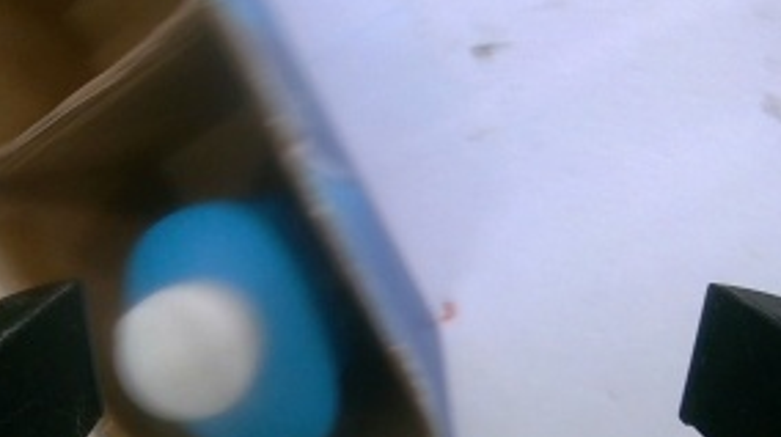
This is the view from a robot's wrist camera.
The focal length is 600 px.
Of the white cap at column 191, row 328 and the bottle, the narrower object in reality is the white cap.
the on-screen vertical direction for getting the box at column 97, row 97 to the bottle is down
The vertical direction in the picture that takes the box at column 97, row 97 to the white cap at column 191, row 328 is down.
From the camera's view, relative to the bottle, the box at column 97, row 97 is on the left.
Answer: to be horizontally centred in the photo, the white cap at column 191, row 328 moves right.
